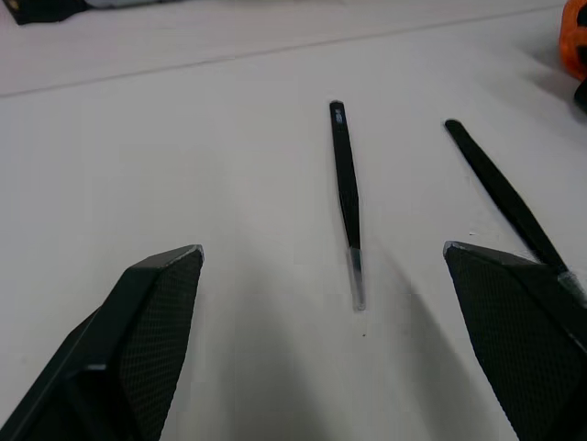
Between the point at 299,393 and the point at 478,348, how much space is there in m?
0.051

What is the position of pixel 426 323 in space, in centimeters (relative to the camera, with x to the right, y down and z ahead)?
(4.4, 3.5, 11.9)

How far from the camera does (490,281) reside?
7.9 cm

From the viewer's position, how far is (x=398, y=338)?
4.55 inches

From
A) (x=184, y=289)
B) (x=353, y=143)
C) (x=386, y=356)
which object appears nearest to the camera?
(x=184, y=289)

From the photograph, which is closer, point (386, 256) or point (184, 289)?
point (184, 289)

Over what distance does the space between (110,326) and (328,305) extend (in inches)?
3.02

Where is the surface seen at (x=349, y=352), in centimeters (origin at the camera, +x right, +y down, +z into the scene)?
(1.8, 4.2, 11.3)

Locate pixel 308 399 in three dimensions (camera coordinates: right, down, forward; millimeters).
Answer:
(4, 52, 104)

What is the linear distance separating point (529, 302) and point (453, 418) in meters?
0.052

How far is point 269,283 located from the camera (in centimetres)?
12.8

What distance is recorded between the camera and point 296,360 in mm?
111

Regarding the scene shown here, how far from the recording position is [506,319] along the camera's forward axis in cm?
7.3

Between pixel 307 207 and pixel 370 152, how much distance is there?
0.048 m

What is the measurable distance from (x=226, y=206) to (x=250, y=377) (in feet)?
0.235

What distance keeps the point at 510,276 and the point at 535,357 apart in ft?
0.051

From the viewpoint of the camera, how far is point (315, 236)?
0.466 ft

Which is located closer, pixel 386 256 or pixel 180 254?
pixel 180 254

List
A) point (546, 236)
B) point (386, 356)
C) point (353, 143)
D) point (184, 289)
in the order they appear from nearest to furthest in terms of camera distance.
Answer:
point (184, 289) < point (386, 356) < point (546, 236) < point (353, 143)

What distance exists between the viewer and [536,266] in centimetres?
7.3

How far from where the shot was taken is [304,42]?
264 millimetres

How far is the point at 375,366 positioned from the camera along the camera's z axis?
0.110m

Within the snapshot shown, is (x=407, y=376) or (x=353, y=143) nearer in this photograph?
(x=407, y=376)
